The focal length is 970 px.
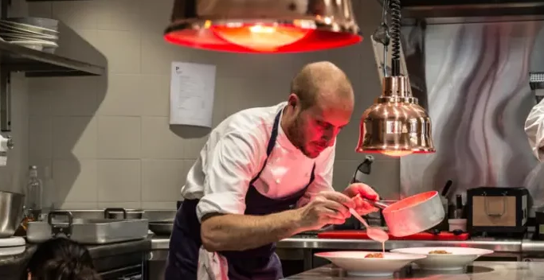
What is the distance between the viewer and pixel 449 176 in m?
5.15

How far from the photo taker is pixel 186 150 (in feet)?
17.7

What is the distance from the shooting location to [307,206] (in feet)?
9.38

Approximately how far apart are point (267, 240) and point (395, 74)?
0.66 metres

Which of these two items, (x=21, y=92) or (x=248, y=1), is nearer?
(x=248, y=1)

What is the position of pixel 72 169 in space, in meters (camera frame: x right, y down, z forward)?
(-1.12, 0.17, 5.44)

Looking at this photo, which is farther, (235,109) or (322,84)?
(235,109)

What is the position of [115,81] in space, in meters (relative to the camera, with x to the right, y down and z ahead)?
(-0.88, -0.33, 5.43)

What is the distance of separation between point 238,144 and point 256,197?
0.28 meters

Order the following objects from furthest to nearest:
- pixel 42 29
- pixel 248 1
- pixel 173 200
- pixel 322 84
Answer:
pixel 173 200 > pixel 42 29 > pixel 322 84 > pixel 248 1

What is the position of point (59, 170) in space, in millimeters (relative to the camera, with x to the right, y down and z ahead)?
(-1193, 172, 5448)

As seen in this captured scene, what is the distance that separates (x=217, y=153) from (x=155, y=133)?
2.36 m

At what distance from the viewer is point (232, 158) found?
3074 mm

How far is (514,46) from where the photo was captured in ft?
16.7

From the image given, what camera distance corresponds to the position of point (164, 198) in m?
5.40

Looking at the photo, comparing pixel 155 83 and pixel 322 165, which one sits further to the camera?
pixel 155 83

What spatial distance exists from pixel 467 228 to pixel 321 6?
361 cm

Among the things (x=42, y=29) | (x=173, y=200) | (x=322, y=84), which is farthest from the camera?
(x=173, y=200)

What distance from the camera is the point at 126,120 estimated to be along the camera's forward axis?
543 cm

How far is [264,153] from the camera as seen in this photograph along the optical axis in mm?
3196

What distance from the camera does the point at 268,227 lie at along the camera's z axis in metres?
2.91

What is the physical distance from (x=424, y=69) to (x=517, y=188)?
0.86 m

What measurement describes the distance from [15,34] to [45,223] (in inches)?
35.6
